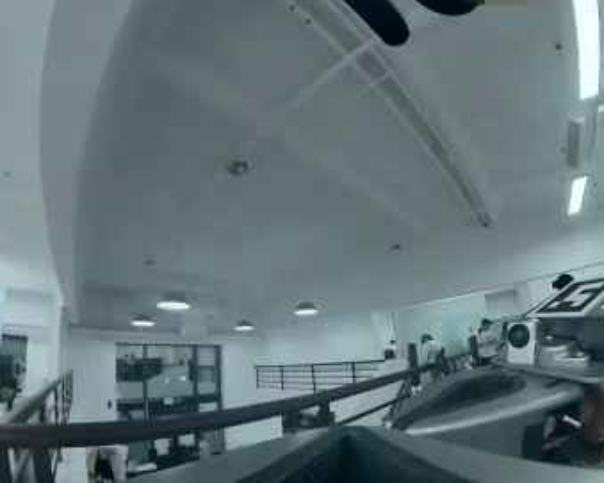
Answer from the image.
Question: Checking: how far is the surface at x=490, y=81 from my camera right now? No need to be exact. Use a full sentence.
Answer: The camera sees the surface at x=490, y=81 at a depth of 210 centimetres.

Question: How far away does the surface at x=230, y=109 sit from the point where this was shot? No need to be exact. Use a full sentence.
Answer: The depth of the surface at x=230, y=109 is 259 centimetres.

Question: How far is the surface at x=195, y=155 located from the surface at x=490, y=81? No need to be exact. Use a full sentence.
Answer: The distance separating the surface at x=195, y=155 and the surface at x=490, y=81 is roughly 320 centimetres.

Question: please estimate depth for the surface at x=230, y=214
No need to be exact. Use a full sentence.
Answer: The surface at x=230, y=214 lies at roughly 416 centimetres from the camera.

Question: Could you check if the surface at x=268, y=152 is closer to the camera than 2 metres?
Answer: Nope.

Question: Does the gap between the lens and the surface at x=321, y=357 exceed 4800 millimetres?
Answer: Yep.

